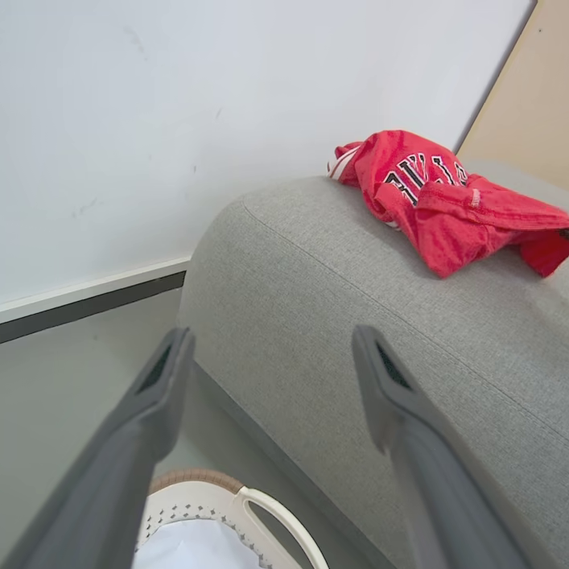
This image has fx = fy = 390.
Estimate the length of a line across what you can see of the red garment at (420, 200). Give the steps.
True span ≈ 29.2 cm
Edges: (335, 155), (553, 271)
Span in the image = √((553 − 335)² + (271 − 155)²) = 247 px
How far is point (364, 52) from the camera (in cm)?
83.2
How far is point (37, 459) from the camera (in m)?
0.497
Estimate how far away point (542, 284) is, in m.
0.422
